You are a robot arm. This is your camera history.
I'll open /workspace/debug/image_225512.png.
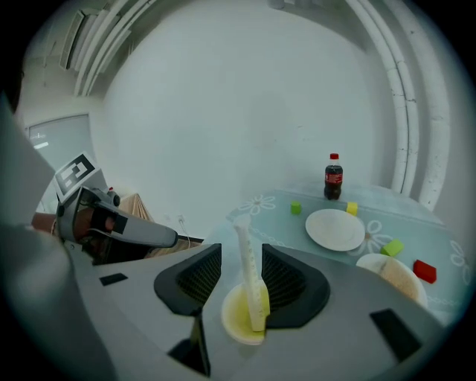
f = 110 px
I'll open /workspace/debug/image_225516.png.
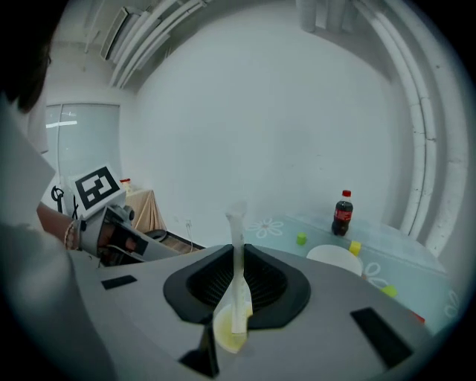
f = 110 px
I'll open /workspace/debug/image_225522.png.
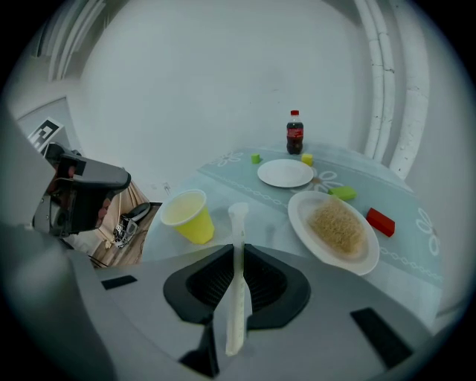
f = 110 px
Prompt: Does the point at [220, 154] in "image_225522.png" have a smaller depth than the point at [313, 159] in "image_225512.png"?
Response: no

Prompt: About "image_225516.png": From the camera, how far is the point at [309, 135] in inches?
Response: 21.5 inches

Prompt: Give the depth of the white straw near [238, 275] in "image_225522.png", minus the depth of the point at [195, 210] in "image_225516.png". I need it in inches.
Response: -40.2 inches

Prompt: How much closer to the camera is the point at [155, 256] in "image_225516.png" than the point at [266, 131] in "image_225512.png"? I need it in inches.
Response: 19.8 inches

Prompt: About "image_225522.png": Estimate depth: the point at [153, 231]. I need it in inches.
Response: 8.5 inches

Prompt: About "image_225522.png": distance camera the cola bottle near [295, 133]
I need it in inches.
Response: 13.5 inches

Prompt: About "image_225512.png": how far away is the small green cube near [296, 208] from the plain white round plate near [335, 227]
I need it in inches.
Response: 5.0 inches

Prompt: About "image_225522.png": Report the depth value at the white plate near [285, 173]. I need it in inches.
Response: 11.8 inches

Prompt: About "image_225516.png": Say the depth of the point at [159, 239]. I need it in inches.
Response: 52.1 inches

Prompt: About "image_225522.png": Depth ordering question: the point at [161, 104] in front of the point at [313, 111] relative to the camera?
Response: no

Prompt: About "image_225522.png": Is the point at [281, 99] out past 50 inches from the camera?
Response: no

